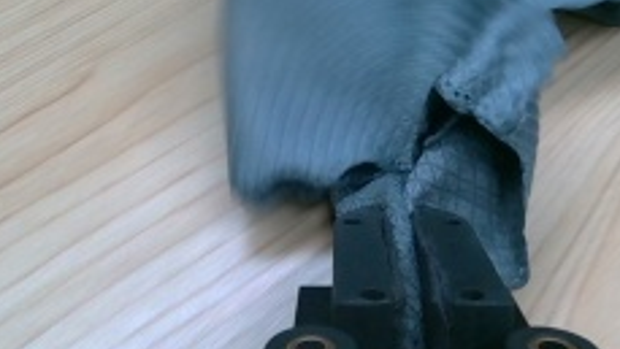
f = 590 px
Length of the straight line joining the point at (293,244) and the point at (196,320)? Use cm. 2.5
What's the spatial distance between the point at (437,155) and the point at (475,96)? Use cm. 1.3
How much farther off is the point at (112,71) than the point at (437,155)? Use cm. 4.8
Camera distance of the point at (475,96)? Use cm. 10.8
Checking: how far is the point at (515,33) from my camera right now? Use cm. 12.4
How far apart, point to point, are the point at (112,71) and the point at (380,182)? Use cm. 8.5
